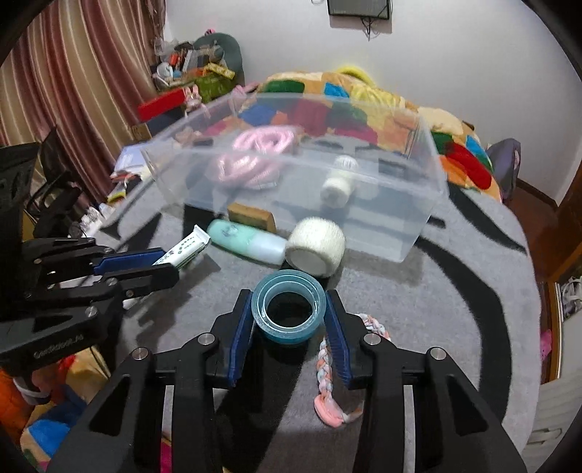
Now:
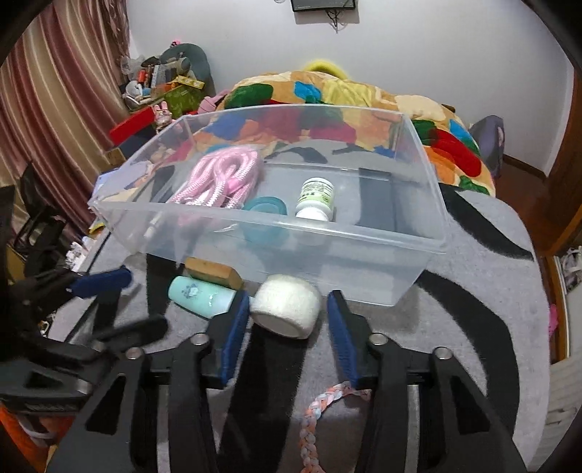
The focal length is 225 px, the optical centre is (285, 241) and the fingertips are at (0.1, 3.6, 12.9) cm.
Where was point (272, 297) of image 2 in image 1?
[307, 233]
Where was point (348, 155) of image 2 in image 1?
[369, 151]
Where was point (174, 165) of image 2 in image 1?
[211, 138]
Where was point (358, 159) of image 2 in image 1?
[378, 154]
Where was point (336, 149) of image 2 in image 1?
[359, 146]
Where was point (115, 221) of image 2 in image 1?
[162, 168]
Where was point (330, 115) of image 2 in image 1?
[355, 117]
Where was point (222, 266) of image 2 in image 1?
[262, 211]
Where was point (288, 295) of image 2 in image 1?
[322, 232]
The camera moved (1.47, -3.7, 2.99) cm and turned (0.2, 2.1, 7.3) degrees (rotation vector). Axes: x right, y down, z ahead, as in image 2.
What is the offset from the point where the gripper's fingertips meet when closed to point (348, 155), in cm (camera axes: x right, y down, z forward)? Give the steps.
Same point in image 1: (369, 151)
Lens distortion: too large to triangulate
Estimated depth ≈ 21.8 cm
Right of the camera ≈ 6.6 cm
Down from the camera ≈ -9.0 cm
From the fingertips = (right, down, depth) - fingertips = (6.6, -9.0, 21.8) - (0.1, 3.6, 12.9) = (6.5, -12.6, 8.9) cm
Between the fingers? no
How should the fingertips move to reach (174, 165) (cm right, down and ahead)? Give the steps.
Same point in image 1: (211, 138)
Lens distortion: too large to triangulate
Estimated depth ≈ 23.3 cm
Right of the camera ≈ -13.2 cm
Down from the camera ≈ -9.1 cm
From the fingertips = (right, down, depth) - fingertips = (-13.2, -9.1, 23.3) - (0.1, 3.6, 12.9) = (-13.3, -12.7, 10.4) cm
Between the fingers? no
